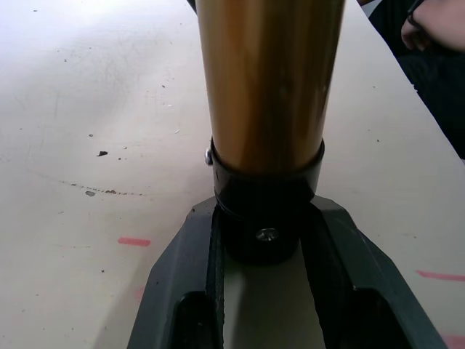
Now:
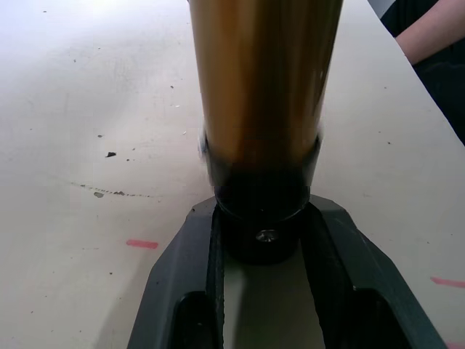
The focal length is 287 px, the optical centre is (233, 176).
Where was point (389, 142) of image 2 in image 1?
[378, 140]
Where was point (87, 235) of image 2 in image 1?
[78, 234]
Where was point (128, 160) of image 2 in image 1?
[120, 159]
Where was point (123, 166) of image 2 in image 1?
[114, 164]
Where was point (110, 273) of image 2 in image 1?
[102, 271]
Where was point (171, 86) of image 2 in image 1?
[163, 86]
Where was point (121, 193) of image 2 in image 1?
[113, 191]
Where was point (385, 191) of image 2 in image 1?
[376, 188]
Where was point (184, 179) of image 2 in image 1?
[176, 177]
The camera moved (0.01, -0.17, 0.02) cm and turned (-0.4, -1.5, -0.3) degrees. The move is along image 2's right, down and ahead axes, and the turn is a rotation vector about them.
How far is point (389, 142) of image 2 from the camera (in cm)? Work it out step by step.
In image 1: (378, 140)
Lens distortion: small
Without the rotation = (378, 140) rotated by (0.4, 1.5, 0.3) degrees = (388, 138)
Parallax in y = 138 − 142 = -4 px, too small to triangulate
Estimated depth ≈ 13.9 cm
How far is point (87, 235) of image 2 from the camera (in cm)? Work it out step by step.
In image 1: (78, 234)
Lens distortion: small
Without the rotation = (78, 234) rotated by (0.4, 1.5, 0.3) degrees = (87, 230)
Parallax in y = 230 − 235 = -5 px, too small to triangulate
Estimated depth ≈ 10.3 cm
